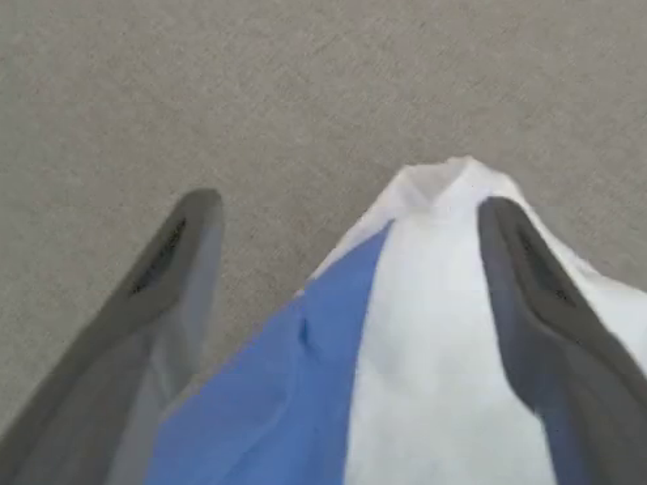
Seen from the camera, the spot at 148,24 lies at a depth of 28.8cm.
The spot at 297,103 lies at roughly 26.6cm from the camera.
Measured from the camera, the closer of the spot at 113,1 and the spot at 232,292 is the spot at 232,292.
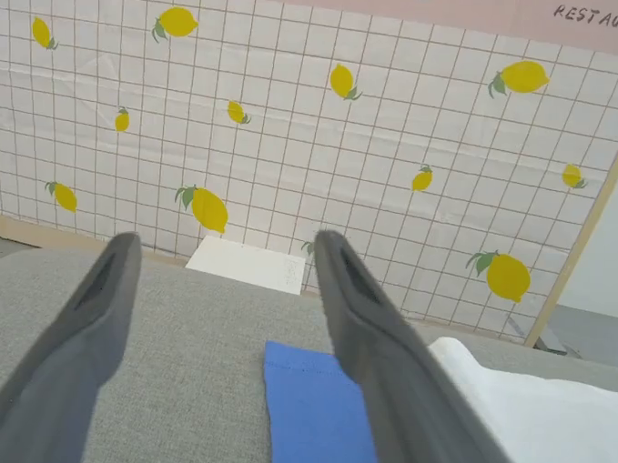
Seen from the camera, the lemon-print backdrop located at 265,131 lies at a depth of 85.8cm.
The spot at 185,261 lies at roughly 98.9cm from the camera.
